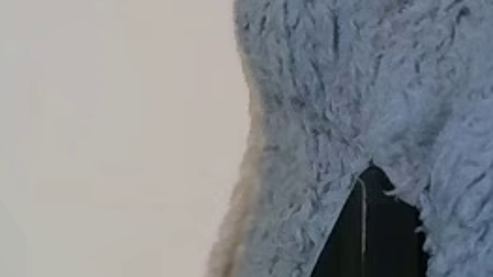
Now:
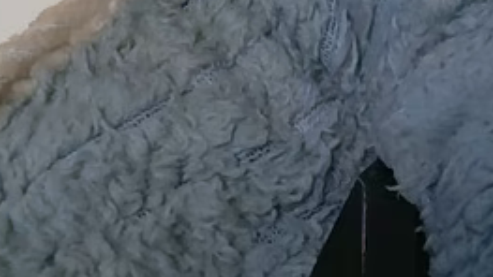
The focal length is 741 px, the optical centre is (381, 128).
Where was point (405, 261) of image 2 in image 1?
on the gripper
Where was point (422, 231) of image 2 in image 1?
on the gripper
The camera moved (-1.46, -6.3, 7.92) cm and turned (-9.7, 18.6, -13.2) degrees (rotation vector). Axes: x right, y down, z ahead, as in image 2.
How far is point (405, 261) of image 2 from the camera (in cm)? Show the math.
In image 1: it moves with the camera, so can't triangulate
Estimated depth ~ 9.2 cm
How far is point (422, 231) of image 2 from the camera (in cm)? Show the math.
In image 1: it moves with the camera, so can't triangulate
Estimated depth ~ 9.8 cm
